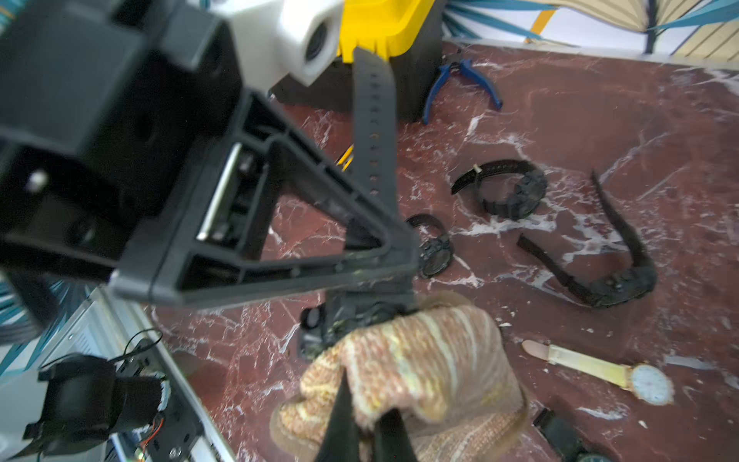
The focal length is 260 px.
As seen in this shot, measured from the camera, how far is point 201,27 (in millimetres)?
61

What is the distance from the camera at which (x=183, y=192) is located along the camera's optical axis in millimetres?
70

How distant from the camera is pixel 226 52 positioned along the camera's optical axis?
0.226ft

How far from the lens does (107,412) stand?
30.3 cm

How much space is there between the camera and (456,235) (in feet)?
1.14

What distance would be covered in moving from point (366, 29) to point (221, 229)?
33.7 cm

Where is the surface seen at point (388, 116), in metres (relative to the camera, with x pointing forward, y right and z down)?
(0.125, 0.012, -0.050)

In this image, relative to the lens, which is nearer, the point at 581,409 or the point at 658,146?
the point at 581,409

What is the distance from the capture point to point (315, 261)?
0.08 m

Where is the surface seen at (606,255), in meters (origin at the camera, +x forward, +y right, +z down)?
(0.286, 0.269, 0.028)

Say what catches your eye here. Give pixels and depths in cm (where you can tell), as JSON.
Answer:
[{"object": "black watch", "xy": [352, 316], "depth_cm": 9.5}, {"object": "striped cloth", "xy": [420, 359]}]

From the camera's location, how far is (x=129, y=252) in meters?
0.06

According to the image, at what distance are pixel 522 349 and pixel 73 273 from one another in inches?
13.49

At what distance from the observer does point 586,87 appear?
36.9 centimetres

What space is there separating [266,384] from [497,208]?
0.37 meters

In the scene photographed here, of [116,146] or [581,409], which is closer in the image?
[116,146]

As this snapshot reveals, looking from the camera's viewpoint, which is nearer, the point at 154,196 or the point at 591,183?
the point at 154,196

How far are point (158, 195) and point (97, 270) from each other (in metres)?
0.02
